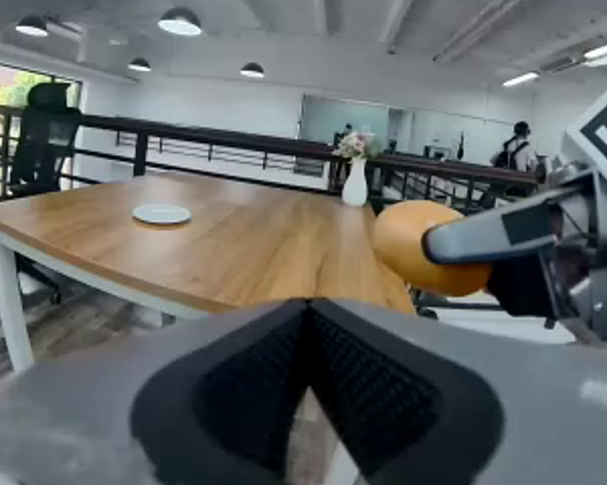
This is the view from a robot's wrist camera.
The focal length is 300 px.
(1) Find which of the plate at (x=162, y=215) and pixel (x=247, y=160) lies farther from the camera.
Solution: pixel (x=247, y=160)
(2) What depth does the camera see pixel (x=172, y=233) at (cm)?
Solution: about 70.5 cm
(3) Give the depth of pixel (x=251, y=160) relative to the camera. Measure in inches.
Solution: about 271.7 in
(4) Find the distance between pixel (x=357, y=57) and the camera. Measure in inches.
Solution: about 195.2 in
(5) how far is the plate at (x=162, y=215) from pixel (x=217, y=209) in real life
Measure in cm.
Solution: about 20.5 cm
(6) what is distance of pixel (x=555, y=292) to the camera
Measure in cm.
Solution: about 20.5 cm
